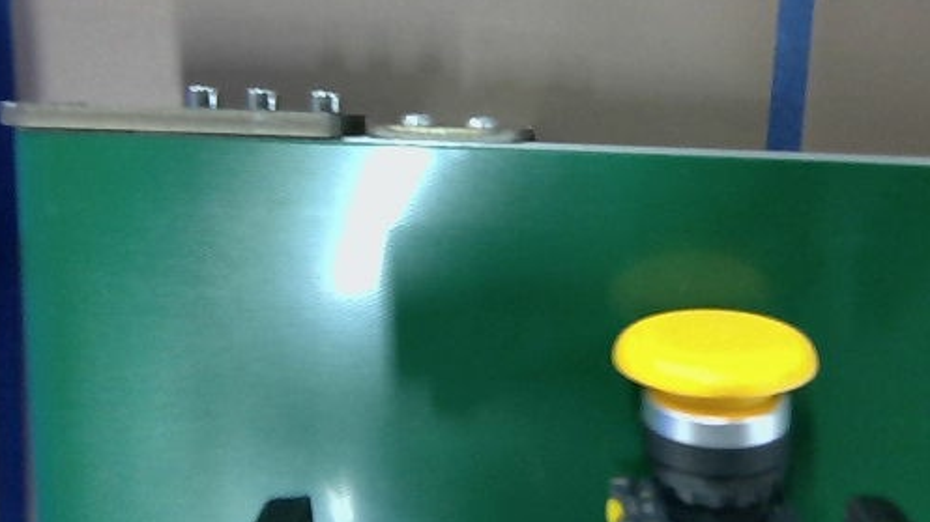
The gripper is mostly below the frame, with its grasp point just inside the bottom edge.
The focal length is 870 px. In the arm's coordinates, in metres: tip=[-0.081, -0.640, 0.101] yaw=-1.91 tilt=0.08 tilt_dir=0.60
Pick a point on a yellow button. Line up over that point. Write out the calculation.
Yellow button: pixel (728, 360)
Going straight down, the gripper lands at: (586, 441)
Offset right in the image ~ 0.030 m
Offset up in the image ~ 0.024 m
Image right, in the arm's axes = (cos(yaw), sin(yaw)) = (cos(-1.91), sin(-1.91)) = (-0.333, -0.943)
Image up, in the arm's axes = (-sin(yaw), cos(yaw)) = (0.943, -0.333)
Move = offset right * image right + offset up * image up = 0.030 * (-0.333, -0.943) + 0.024 * (0.943, -0.333) = (0.013, -0.036) m
Target = tip + move = (-0.081, -0.640) + (0.013, -0.036) = (-0.068, -0.676) m
Length of the move = sqrt(0.013**2 + (-0.036)**2) = 0.038 m
Already lined up (within 0.02 m)? 0.038 >= 0.02, so no
